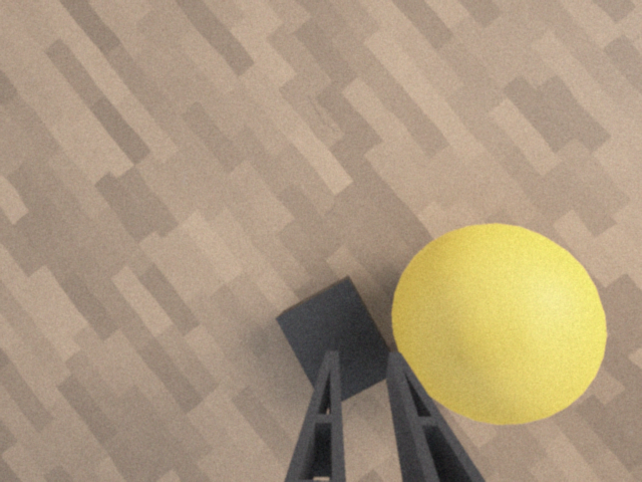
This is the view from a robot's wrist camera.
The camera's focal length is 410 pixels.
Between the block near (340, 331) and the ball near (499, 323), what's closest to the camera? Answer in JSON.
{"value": "ball"}
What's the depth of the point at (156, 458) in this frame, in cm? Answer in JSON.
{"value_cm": 15.9}
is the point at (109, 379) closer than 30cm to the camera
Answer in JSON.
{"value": true}
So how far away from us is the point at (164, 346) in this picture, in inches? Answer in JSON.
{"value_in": 6.3}
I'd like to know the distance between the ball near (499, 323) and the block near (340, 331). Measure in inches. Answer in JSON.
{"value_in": 2.2}
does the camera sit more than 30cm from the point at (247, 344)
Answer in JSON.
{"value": false}
